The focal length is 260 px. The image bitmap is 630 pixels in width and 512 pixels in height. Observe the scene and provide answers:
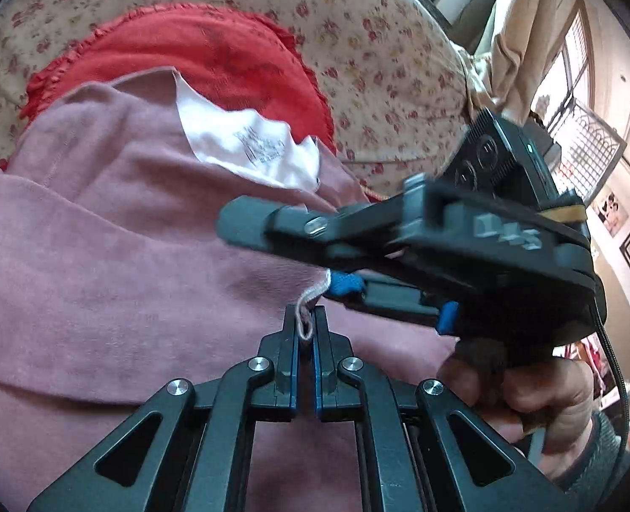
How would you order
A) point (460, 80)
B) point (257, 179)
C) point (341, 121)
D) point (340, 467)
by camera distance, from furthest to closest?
point (460, 80), point (341, 121), point (257, 179), point (340, 467)

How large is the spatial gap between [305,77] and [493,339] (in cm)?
32.3

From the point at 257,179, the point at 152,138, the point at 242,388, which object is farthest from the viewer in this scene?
the point at 257,179

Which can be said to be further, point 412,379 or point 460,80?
point 460,80

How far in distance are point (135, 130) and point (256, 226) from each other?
0.145 m

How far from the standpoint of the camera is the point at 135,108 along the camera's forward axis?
5.33 inches

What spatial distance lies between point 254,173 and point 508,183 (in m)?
0.168

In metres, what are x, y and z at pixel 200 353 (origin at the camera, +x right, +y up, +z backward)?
(-0.058, -0.050, -0.117)

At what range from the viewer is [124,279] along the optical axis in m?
0.112

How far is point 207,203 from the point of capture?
16.5cm

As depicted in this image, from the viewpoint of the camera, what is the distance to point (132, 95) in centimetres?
13.6

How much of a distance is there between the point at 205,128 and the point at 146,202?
74 mm

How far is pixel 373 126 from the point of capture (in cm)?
44.5

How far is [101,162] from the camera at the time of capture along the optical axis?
118mm

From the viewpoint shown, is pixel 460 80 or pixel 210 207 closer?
pixel 210 207

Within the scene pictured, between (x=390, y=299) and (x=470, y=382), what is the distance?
0.061 meters

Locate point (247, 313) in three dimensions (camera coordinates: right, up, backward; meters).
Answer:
(-0.039, -0.034, -0.147)

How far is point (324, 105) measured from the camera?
0.295m

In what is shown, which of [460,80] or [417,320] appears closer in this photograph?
[417,320]

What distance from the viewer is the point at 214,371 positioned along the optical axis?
0.114 meters

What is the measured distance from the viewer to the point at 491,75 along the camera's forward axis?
0.544 metres

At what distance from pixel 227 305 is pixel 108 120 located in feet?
0.514

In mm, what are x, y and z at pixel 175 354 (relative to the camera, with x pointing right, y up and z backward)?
(-69, -49, -108)
